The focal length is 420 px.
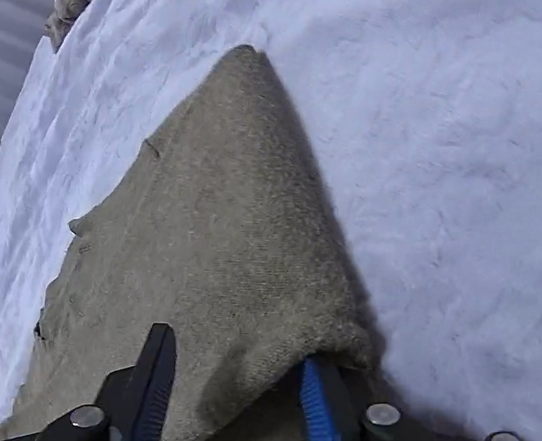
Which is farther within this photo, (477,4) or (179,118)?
(179,118)

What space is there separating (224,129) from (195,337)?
0.09 meters

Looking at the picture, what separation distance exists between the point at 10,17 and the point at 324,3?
1.78m

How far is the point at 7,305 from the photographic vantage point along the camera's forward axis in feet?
1.58

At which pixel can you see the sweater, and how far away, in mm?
(219, 207), 158 mm

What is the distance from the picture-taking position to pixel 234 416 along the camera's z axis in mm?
119

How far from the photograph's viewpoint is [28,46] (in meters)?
1.47

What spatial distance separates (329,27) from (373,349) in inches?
4.76

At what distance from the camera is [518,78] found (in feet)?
0.29

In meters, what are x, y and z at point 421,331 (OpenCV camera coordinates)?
(0.037, 0.027, 0.096)

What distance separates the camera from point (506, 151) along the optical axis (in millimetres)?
90

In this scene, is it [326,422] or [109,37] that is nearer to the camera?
[326,422]

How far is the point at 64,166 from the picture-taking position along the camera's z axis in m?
0.37

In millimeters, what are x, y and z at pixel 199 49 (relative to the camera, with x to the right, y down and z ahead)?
(-43, -106, 243)

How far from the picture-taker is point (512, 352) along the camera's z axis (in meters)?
0.08

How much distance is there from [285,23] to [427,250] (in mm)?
129

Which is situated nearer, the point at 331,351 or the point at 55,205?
the point at 331,351

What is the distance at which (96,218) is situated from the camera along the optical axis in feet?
0.91
